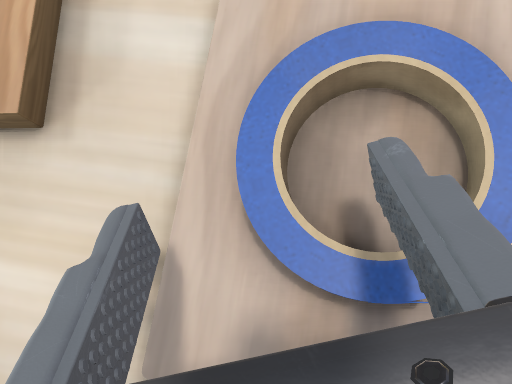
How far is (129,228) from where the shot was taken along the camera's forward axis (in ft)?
0.456

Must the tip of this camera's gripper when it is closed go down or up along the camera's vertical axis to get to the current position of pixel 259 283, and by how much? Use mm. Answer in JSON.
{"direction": "down", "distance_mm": 37}

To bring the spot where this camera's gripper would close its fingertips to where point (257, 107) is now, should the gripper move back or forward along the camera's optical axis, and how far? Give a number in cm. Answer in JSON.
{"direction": "forward", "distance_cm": 4.4}

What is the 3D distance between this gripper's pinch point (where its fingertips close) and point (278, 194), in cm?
3.6

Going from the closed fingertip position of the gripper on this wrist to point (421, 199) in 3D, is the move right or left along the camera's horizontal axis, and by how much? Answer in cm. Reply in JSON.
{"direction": "right", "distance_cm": 3.7}

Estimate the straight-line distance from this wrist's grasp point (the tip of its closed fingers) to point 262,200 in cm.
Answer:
3.5

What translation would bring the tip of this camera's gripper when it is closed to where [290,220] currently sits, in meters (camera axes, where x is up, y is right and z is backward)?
(-0.009, 0.013, -0.032)

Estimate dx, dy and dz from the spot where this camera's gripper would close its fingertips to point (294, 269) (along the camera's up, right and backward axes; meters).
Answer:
(-0.027, 0.014, -0.027)

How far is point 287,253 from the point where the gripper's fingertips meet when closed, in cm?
3.7

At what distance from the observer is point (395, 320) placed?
193mm

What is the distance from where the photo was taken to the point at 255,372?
0.063 metres

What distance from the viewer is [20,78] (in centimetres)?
24.1

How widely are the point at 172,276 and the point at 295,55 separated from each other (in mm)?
109

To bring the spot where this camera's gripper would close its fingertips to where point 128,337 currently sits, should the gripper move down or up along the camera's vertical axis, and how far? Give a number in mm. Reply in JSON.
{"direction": "down", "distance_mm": 34}

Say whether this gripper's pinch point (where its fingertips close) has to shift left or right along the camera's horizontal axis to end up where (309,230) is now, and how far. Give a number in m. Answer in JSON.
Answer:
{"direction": "right", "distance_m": 0.020}

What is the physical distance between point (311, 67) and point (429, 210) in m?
0.108

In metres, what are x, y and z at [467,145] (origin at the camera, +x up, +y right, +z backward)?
(0.019, 0.087, -0.198)

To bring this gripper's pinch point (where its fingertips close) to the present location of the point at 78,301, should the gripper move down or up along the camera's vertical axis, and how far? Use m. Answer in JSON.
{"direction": "down", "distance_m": 0.023}

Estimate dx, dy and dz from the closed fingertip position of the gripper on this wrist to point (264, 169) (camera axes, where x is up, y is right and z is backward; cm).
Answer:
(1.1, 0.3, -3.8)
